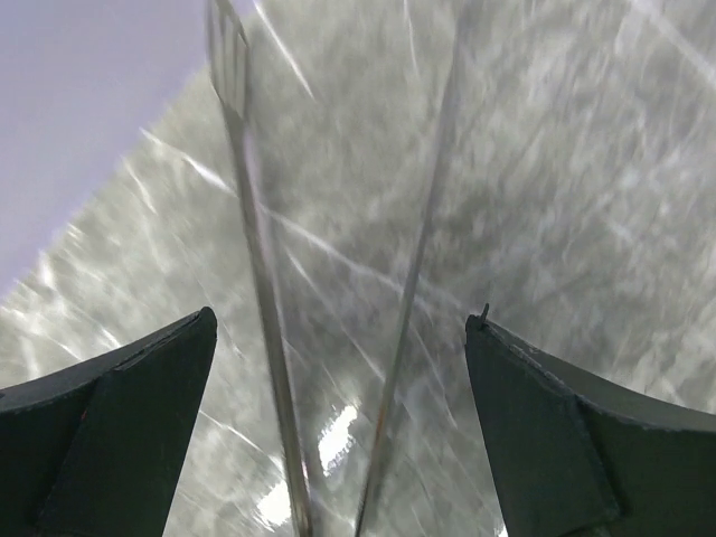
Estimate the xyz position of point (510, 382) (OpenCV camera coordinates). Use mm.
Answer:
(37, 27, 105)

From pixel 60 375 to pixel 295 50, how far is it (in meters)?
0.194

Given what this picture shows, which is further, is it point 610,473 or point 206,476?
point 206,476

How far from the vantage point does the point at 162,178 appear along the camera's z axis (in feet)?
0.751

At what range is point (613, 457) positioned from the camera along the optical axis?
0.207ft

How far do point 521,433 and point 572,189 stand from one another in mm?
135

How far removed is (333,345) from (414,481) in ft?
0.227

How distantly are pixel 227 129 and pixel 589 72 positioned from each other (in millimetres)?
177

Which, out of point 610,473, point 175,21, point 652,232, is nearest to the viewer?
point 610,473

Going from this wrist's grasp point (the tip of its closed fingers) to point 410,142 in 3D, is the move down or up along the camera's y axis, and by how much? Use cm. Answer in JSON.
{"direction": "up", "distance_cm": 7.9}

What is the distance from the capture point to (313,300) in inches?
8.18

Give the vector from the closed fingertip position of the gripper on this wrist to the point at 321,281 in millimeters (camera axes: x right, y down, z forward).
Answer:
(-11, -13, 59)

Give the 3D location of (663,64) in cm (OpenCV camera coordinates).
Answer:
(13.9, -9.3, 19.5)

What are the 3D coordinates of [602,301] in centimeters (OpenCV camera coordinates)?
(10.6, 1.3, 18.7)

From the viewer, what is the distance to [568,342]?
0.187 metres

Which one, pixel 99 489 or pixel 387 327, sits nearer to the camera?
pixel 99 489

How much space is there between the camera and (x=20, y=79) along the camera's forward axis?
19.2cm

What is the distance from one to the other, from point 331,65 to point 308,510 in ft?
0.703

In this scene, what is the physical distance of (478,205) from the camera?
0.659ft

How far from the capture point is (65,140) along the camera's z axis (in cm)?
21.3

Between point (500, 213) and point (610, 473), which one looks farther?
point (500, 213)

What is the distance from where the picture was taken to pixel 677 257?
0.605 ft

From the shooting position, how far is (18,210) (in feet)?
0.714

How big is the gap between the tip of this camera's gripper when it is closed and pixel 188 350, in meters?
0.049

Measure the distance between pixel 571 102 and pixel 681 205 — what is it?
0.216 ft

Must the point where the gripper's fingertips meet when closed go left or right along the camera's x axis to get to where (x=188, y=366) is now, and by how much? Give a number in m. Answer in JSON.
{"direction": "left", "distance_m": 0.043}

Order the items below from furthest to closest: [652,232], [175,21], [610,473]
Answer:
1. [175,21]
2. [652,232]
3. [610,473]
